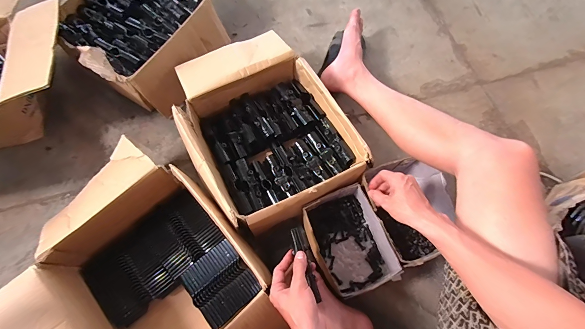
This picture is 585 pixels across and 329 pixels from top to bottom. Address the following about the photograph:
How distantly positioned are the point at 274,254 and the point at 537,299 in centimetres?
45.5

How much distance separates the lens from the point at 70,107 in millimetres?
822

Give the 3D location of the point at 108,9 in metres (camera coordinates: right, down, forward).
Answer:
(-0.467, -0.394, 0.783)

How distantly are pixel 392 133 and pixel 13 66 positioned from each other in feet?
2.77

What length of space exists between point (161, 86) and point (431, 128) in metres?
0.61

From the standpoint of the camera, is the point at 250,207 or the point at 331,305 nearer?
the point at 331,305

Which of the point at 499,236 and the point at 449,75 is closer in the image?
the point at 499,236

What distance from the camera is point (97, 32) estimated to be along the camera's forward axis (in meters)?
0.78

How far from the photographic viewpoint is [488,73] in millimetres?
857

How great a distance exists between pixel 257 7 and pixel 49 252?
0.82m

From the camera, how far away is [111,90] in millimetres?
829

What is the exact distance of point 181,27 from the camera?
0.76 m

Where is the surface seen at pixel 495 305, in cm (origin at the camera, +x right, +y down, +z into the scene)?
(26.8, 18.6, 39.7)

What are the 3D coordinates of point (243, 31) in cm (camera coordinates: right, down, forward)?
(-14.7, -39.6, 91.8)

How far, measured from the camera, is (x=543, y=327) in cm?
35.1

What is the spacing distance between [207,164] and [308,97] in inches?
11.56

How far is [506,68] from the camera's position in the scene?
2.835ft

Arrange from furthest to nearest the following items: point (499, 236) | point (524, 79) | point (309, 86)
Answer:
point (524, 79)
point (309, 86)
point (499, 236)

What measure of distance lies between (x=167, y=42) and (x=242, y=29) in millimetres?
264

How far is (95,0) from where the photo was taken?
31.23 inches

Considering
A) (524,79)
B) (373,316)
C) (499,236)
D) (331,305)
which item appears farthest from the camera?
(524,79)

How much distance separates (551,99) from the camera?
82.8cm
